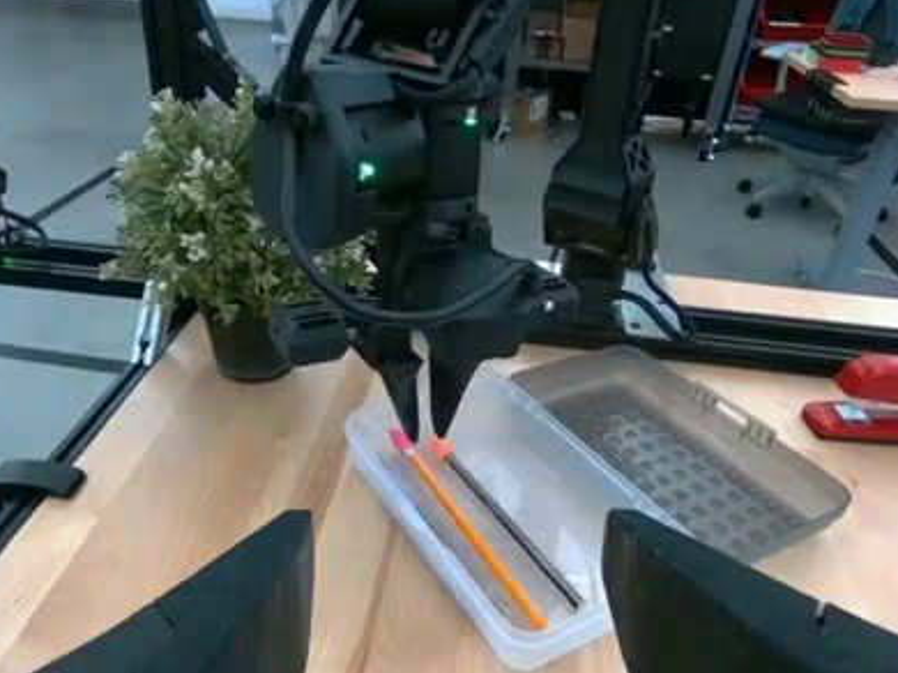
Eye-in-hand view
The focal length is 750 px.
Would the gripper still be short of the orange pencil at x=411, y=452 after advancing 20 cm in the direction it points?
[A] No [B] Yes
[B] Yes
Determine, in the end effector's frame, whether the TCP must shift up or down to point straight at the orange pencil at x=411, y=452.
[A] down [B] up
[A] down
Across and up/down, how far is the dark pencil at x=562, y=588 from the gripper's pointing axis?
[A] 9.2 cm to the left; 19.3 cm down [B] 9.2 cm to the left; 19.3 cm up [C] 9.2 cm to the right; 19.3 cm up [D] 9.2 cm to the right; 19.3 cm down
[D] 9.2 cm to the right; 19.3 cm down
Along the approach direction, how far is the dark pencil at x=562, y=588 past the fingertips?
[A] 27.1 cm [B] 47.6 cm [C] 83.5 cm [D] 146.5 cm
[A] 27.1 cm
